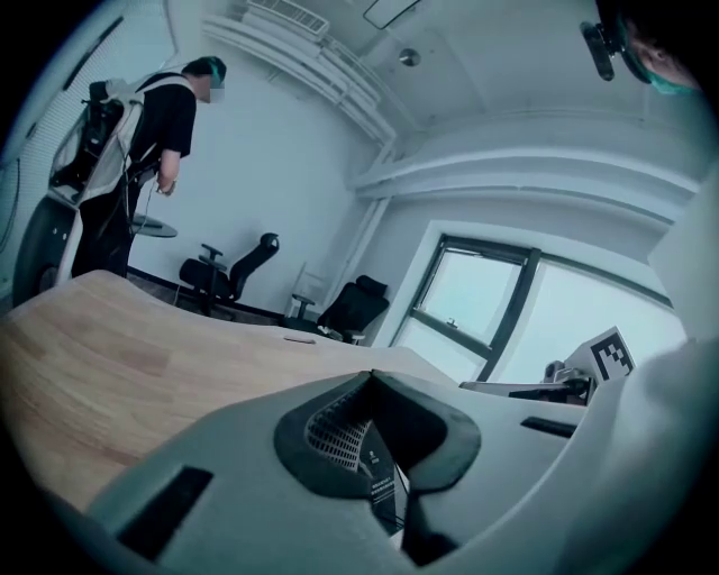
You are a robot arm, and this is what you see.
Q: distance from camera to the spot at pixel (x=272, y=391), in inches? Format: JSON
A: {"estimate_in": 11.1}
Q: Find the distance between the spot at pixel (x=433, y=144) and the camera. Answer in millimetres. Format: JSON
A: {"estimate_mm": 1617}
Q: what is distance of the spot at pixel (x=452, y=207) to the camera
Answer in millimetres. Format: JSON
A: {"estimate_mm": 1411}
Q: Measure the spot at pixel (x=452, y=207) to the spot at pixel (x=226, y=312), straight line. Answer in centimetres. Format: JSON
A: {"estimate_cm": 255.8}
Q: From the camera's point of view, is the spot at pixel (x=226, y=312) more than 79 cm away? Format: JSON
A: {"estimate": true}
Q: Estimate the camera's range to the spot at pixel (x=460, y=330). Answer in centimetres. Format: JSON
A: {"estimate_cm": 135.6}
